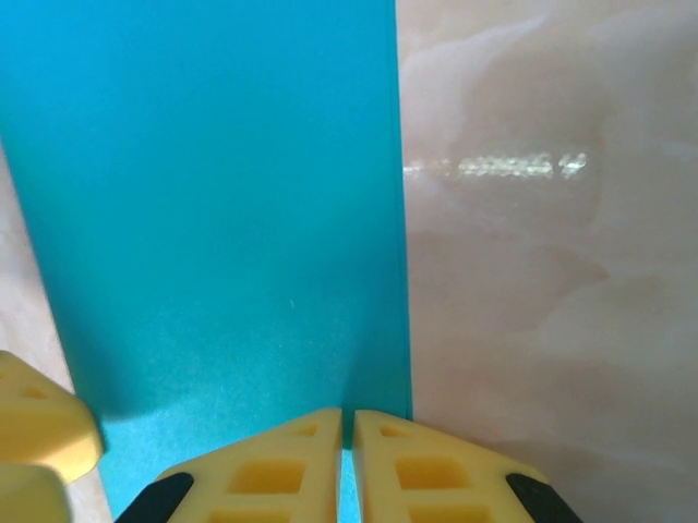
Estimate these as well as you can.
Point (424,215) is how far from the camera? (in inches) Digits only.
3
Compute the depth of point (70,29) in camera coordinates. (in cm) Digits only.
11
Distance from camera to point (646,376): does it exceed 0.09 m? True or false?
false
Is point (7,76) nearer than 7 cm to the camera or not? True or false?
false
